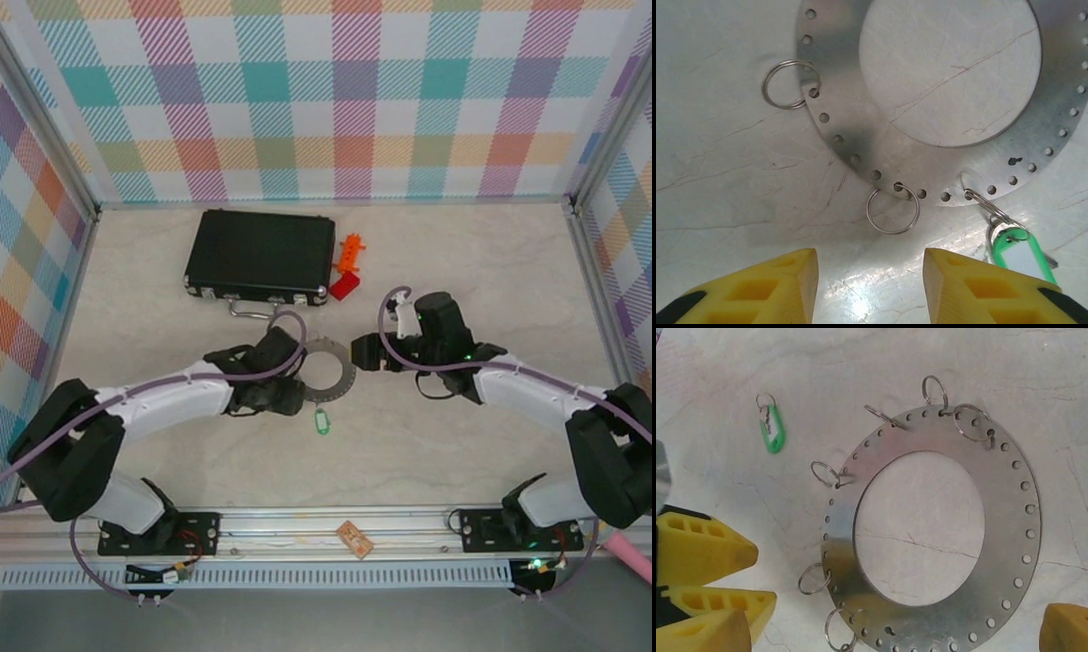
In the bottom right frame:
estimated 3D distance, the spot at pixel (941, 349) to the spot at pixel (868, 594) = 0.151 meters
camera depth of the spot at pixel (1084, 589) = 0.162 meters
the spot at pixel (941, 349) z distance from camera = 0.239 meters
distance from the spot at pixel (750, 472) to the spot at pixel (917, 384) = 0.170 meters
